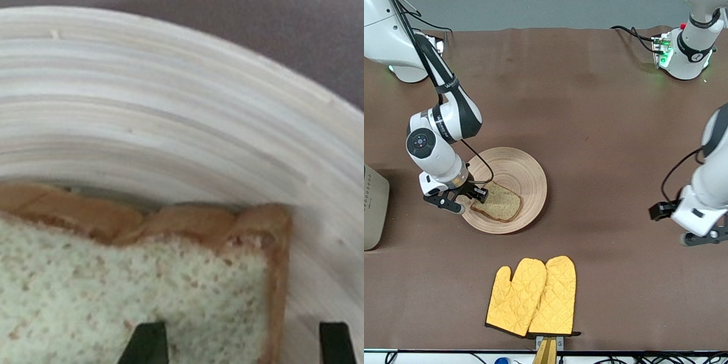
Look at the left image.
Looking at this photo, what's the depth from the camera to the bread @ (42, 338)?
I'd estimate 0.181 meters.
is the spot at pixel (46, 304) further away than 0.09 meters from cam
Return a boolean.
true
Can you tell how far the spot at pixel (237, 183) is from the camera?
I'd estimate 0.166 meters.
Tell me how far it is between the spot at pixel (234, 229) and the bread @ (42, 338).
approx 0.063 meters
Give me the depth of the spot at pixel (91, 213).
That's 0.176 meters.
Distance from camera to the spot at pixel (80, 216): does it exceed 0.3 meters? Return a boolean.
false
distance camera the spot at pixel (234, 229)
0.159 meters from the camera.
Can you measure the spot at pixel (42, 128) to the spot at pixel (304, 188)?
Close to 0.075 meters.
